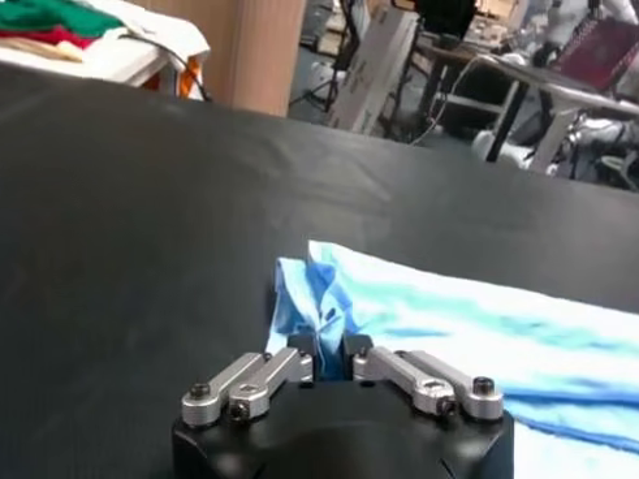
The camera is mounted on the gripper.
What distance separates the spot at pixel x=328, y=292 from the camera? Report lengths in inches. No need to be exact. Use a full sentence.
From the viewpoint of this photo, the spot at pixel x=328, y=292 is 10 in away.
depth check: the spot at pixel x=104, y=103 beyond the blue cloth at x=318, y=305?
yes
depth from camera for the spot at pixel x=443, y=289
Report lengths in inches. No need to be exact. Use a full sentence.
The camera is separated from the spot at pixel x=443, y=289 by 11 in.
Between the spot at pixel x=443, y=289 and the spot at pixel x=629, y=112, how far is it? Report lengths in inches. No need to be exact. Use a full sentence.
The distance of the spot at pixel x=629, y=112 from the spot at pixel x=443, y=289 is about 64 in.
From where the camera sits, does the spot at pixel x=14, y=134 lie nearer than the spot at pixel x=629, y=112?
yes
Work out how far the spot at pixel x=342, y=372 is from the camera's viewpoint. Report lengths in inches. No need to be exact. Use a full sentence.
From the viewpoint of this photo, the spot at pixel x=342, y=372 is 9 in away.
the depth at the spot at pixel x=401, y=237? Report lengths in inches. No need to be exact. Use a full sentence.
The spot at pixel x=401, y=237 has a depth from the camera of 14 in.
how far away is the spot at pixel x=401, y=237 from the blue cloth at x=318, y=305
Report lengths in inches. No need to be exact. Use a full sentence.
The direct distance between the blue cloth at x=318, y=305 and the spot at pixel x=401, y=237 works out to 5 in.
